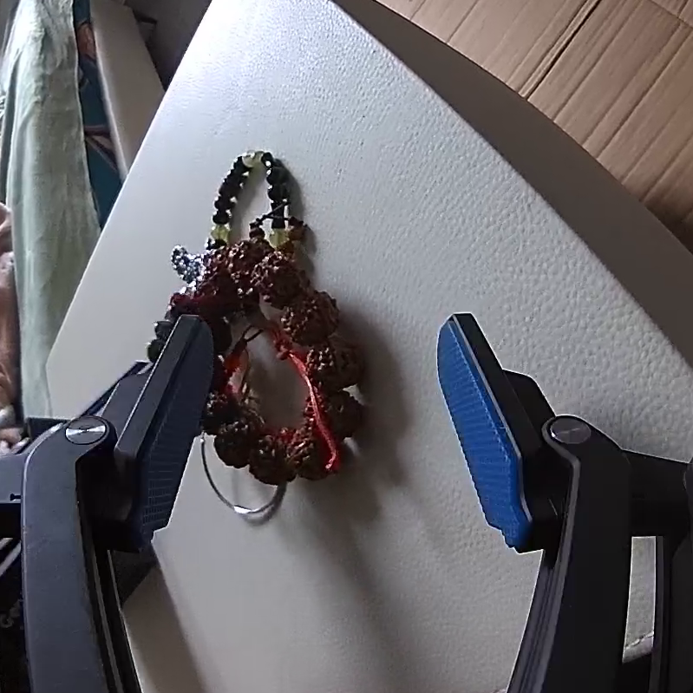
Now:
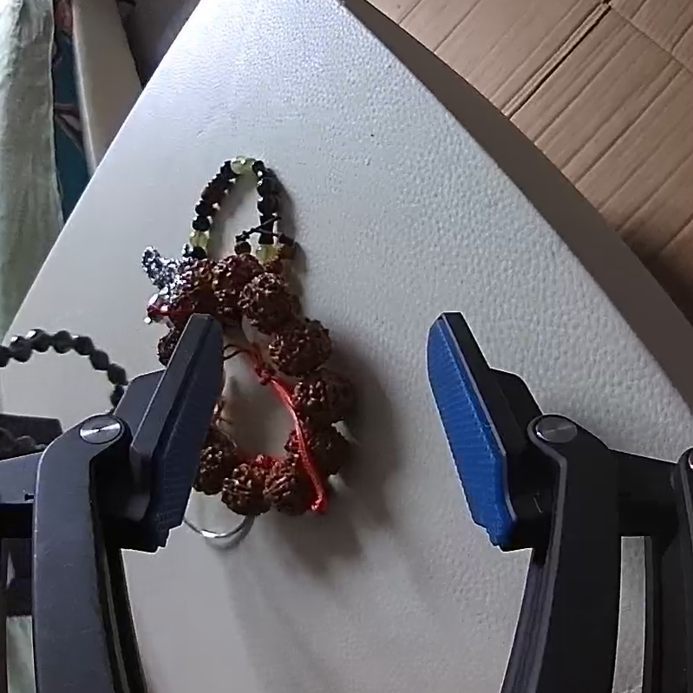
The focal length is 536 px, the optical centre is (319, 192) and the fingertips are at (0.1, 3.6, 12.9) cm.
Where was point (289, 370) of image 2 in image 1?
[301, 340]
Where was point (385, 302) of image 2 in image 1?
[390, 273]
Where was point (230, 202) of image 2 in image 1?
[245, 195]
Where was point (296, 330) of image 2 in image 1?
[304, 301]
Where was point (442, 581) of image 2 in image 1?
[455, 535]
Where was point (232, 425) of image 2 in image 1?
[256, 400]
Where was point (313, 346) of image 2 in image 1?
[321, 315]
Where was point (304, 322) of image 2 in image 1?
[312, 294]
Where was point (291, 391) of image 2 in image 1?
[305, 360]
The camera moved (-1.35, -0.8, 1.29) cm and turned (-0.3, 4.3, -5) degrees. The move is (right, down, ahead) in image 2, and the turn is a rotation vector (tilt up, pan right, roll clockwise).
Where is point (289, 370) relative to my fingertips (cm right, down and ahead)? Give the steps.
Match in image 1: (301, 340)
Lens distortion: small
Corrected for the turn = (301, 340) rotated by (0.3, -4.3, 5) degrees = (248, 334)
Shift in x = 248 - 289 = -41 px
Pixels from centre = 248 - 319 = -71 px
Depth = (focal length * move right - pixels from centre * move ahead) / shift = (536 * (-1.35) - (-71) * 1.29) / (-41) = (-723.6 - (-91.59)) / (-41) = -632.01 / (-41) = 15.4 cm
Right of the camera ≈ -0.9 cm
Down from the camera ≈ 5.3 cm
Offset = (right, down, depth) - fingertips = (-0.9, 5.3, 15.4) - (0.1, 3.6, 12.9) = (-1.0, 1.7, 2.5) cm
If I closed now, would that point be between the fingertips? no
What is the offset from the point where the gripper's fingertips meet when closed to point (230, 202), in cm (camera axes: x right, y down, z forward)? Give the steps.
Match in image 1: (245, 195)
Lens distortion: small
Corrected for the turn = (245, 195) rotated by (0.3, -4.3, 5) degrees = (204, 184)
Shift in x = 204 - 230 = -26 px
Pixels from centre = 204 - 319 = -115 px
Depth = (focal length * move right - pixels from centre * move ahead) / shift = (536 * (-1.35) - (-115) * 1.29) / (-26) = (-723.6 - (-148.35)) / (-26) = -575.25 / (-26) = 22.1 cm
Right of the camera = (x - centre x) * depth / focal length = (230 - 319) * 22.1 / 536 = -3.7 cm
Down from the camera = (y - centre y) * depth / focal length = (202 - 192) * 22.1 / 536 = 0.4 cm
Offset = (right, down, depth) - fingertips = (-3.7, 0.4, 22.1) - (0.1, 3.6, 12.9) = (-3.8, -3.2, 9.2) cm
If I closed now, would that point be between the fingertips? no
